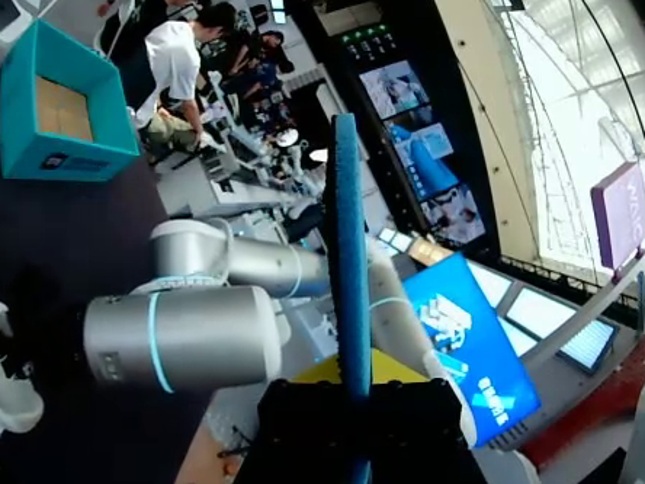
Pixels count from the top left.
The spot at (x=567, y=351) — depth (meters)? The depth at the spot at (x=567, y=351) is 2.01 meters.
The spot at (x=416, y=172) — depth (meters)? The depth at the spot at (x=416, y=172) is 6.73 meters.
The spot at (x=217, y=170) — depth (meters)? The depth at the spot at (x=217, y=170) is 2.51 meters.
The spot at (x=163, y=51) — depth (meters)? The depth at the spot at (x=163, y=51) is 1.12 meters.
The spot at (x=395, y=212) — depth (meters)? The depth at the spot at (x=395, y=212) is 7.53 meters.
